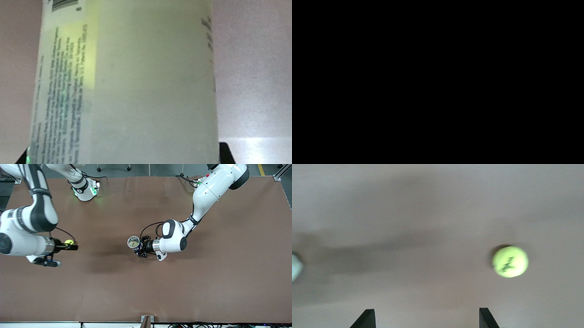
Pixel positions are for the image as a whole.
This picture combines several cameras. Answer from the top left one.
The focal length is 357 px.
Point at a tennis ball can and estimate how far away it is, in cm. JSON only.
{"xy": [126, 113], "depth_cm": 11.0}
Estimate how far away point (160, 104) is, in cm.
11.3
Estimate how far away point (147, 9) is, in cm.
12.1
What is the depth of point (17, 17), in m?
0.273
